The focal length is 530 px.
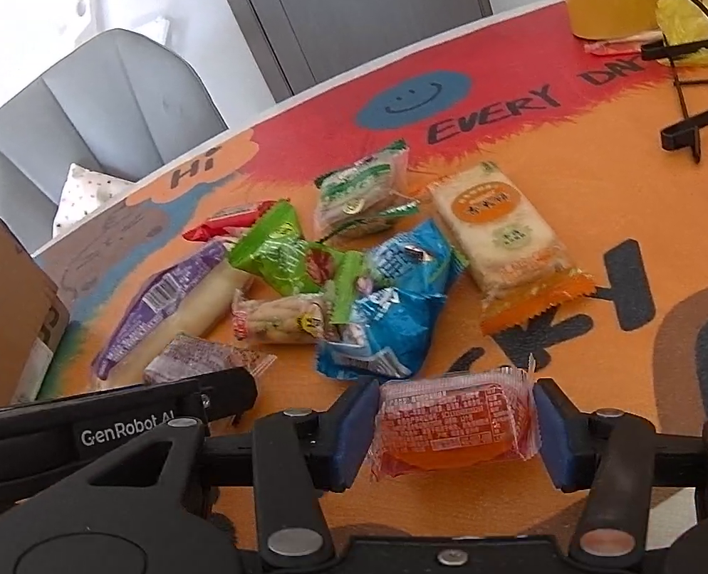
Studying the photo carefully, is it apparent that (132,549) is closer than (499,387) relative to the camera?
Yes

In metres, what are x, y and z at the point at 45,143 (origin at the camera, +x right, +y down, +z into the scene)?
(-0.558, -0.239, 0.804)

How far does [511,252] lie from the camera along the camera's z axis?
19.6cm

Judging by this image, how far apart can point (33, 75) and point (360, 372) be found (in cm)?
198.2

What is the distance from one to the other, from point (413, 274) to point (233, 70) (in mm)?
1745

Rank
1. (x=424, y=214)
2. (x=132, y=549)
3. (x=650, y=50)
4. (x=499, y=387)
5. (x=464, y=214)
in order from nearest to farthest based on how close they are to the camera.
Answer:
1. (x=132, y=549)
2. (x=499, y=387)
3. (x=464, y=214)
4. (x=424, y=214)
5. (x=650, y=50)

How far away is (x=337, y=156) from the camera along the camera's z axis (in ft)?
1.19

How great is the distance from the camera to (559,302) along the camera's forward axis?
19.8 centimetres

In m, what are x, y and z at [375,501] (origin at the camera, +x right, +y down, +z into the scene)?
(0.005, 0.074, 0.173)

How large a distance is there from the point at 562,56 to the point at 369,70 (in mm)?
191

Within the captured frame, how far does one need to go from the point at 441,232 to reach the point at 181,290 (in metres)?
0.14

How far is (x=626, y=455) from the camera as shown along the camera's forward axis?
7.4 cm

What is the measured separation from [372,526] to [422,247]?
0.371ft

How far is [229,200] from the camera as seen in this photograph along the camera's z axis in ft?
1.27

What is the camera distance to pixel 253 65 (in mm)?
1719

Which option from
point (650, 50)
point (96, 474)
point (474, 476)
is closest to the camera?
point (96, 474)

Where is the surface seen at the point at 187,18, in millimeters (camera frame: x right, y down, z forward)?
(-600, -886, 1580)

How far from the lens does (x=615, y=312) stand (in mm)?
183

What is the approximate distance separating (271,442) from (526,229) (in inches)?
5.84

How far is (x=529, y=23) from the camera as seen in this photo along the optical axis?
1.385 feet

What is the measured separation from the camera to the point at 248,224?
12.36 inches

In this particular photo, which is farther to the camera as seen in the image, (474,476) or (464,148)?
(464,148)
